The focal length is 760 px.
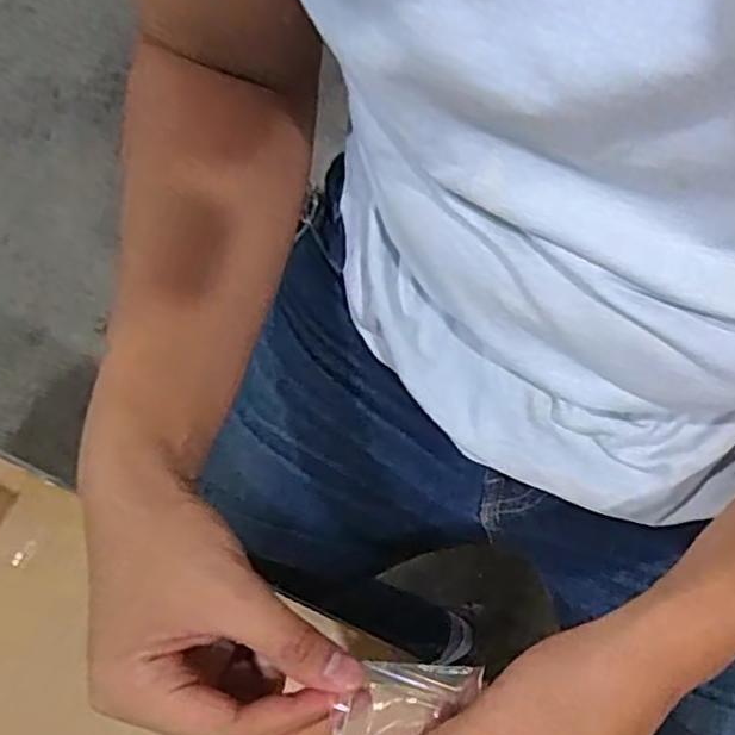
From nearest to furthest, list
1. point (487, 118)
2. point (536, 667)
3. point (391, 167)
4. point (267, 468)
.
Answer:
point (487, 118) → point (536, 667) → point (391, 167) → point (267, 468)

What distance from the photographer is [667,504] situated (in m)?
0.39

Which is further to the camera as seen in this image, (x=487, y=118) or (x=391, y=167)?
(x=391, y=167)

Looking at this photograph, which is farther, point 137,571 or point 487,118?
point 137,571

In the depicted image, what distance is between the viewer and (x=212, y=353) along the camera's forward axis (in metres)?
0.39

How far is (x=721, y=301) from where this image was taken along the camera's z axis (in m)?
0.28

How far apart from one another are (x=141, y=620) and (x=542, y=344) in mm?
204

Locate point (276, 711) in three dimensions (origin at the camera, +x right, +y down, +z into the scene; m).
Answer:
(-0.035, 0.138, 0.304)

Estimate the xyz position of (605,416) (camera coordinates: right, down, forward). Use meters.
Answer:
(0.124, 0.025, 0.379)

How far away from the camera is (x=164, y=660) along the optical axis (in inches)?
12.03

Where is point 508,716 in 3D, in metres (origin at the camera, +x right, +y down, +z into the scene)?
(0.058, 0.144, 0.295)

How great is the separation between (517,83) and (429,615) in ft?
2.68

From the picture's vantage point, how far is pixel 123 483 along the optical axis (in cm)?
34.5

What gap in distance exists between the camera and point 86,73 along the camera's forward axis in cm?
172.6

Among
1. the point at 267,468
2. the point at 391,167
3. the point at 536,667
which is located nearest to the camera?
the point at 536,667

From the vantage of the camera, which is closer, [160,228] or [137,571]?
[137,571]

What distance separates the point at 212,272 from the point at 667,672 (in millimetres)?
285

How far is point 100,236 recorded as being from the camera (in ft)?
5.32

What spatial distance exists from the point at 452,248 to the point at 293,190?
14.1 cm

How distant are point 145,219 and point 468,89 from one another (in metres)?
0.20

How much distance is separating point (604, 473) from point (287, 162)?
245 millimetres

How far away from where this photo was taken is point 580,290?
31.2 centimetres

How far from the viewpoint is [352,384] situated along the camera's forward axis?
486 millimetres
